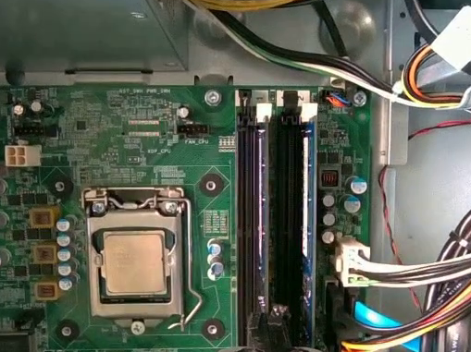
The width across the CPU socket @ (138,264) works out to 5.0 centimetres.
